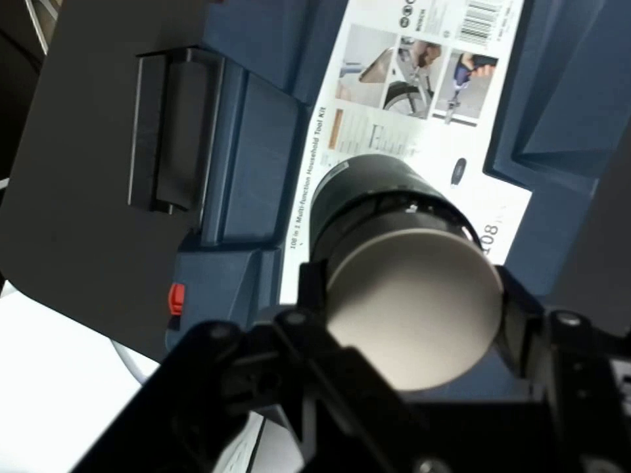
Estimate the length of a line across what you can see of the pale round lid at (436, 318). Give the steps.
Actual size ≈ 5.2 cm
Edges: (354, 250), (482, 356)
Size in the image = √((482 - 354)² + (356 - 250)²) = 166 px
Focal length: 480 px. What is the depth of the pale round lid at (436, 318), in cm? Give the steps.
Depth = focal length × actual size / size in the image = 480 × 5.2 / 166 = 15.0 cm
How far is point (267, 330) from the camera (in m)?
0.124
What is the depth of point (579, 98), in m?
0.292
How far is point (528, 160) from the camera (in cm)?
30.8
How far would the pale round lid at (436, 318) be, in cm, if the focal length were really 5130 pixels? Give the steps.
Depth = focal length × actual size / size in the image = 5130 × 5.2 / 166 = 160.7 cm
